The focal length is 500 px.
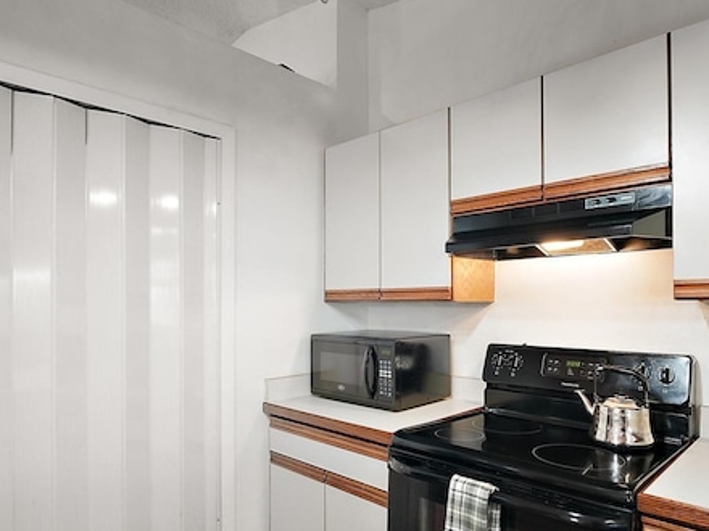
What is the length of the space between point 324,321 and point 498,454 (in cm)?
131

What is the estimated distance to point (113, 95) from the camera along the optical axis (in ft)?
6.28

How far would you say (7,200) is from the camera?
1.70 m

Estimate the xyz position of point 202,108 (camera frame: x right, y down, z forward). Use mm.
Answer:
(-615, -639, 2154)

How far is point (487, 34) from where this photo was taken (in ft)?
7.60

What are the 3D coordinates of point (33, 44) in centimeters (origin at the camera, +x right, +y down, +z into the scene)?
(-103, -71, 177)

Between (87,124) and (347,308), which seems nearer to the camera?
(87,124)

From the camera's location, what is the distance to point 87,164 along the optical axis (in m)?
1.86

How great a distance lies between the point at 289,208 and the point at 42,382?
3.91 ft

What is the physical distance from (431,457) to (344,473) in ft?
1.53

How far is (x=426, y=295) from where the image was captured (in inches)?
80.2

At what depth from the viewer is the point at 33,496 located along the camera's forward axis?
1.69m

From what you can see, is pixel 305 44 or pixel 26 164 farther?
pixel 305 44

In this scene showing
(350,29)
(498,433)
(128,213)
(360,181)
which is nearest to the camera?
(498,433)

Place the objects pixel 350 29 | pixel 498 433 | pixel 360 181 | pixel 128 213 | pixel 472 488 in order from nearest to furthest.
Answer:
1. pixel 472 488
2. pixel 498 433
3. pixel 128 213
4. pixel 360 181
5. pixel 350 29

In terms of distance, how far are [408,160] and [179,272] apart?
1039 millimetres

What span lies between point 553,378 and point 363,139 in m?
1.34

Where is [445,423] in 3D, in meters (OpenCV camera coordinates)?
(0.34, 0.59, 1.77)

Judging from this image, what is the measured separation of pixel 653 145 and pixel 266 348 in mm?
1712

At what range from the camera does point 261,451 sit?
2224 mm

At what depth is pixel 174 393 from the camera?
202 centimetres

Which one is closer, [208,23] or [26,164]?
[26,164]

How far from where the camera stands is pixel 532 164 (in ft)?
5.63
